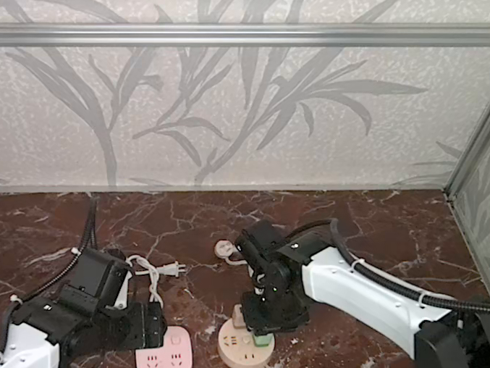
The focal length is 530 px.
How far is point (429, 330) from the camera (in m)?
0.52
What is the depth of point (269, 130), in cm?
116.9
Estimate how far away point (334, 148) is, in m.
1.21
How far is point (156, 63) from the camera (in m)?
1.04
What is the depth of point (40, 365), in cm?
55.7
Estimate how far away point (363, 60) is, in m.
1.04
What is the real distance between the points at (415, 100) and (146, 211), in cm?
61.7
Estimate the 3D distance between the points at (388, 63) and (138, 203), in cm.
59.5
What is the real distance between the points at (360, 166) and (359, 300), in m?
0.72
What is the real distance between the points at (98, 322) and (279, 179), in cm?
72.8
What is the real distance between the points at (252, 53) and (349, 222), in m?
0.43
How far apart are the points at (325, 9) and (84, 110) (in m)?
0.51
